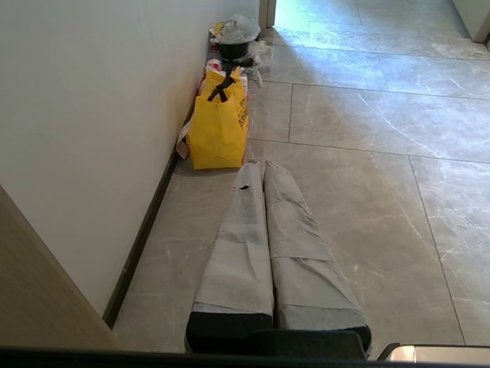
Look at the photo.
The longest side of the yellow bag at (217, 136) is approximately 30 centimetres.
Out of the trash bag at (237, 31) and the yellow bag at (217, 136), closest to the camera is the yellow bag.
